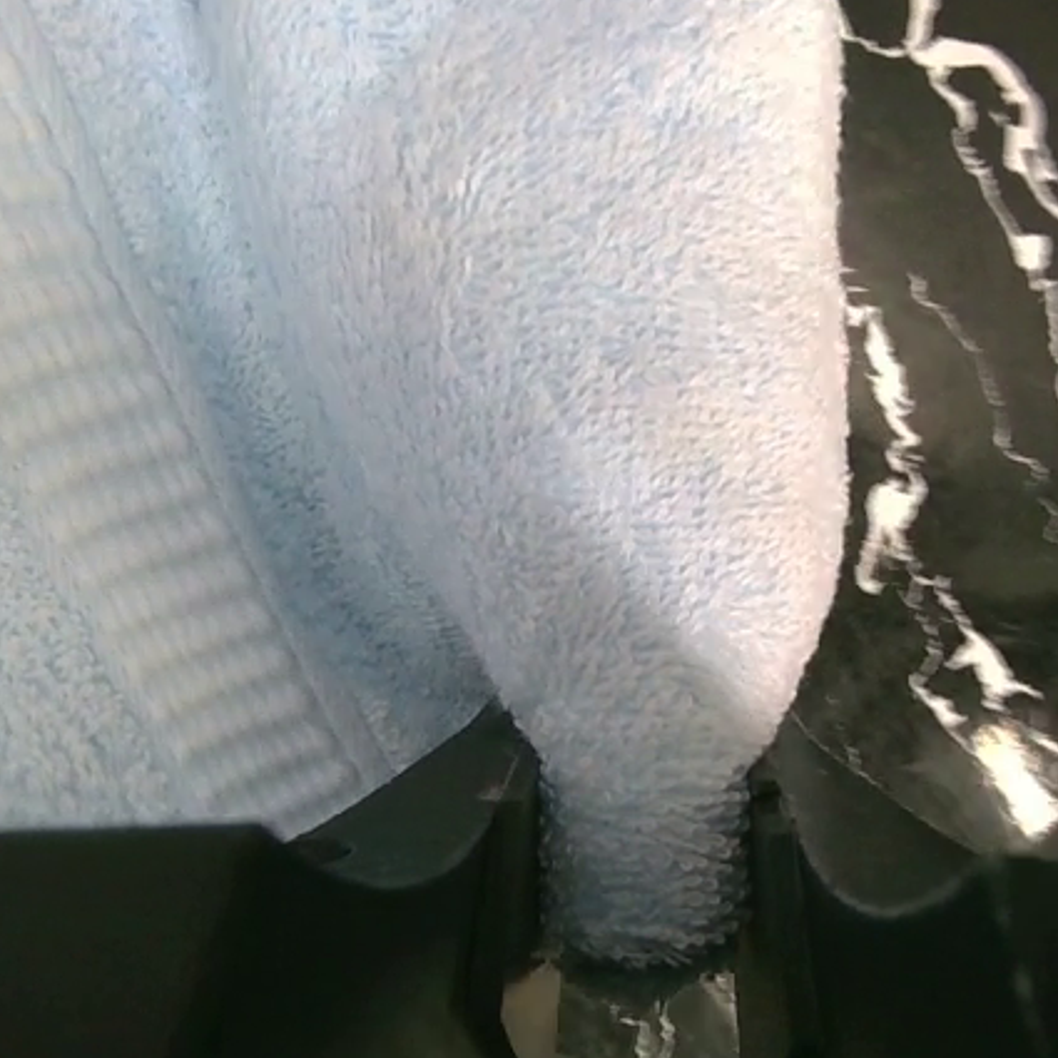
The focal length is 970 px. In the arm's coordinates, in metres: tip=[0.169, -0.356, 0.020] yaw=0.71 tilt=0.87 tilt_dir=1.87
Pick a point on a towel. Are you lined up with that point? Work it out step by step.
Towel: at (511, 332)
Spot straight below the gripper: (619, 674)
Offset right in the picture ~ -0.034 m
Offset up in the picture ~ 0.046 m
Picture right, in the arm's axes = (cos(yaw), sin(yaw)) = (cos(0.71), sin(0.71)) = (0.758, 0.652)
Picture up, in the arm's axes = (-sin(yaw), cos(yaw)) = (-0.652, 0.758)
Move = offset right * picture right + offset up * picture up = -0.034 * (0.758, 0.652) + 0.046 * (-0.652, 0.758) = (-0.056, 0.013) m
Target = tip + move = (0.169, -0.356) + (-0.056, 0.013) = (0.113, -0.343) m
Distance to move = sqrt((-0.056)**2 + 0.013**2) = 0.057 m
Lined up (within 0.02 m)? 0.057 >= 0.02, so no
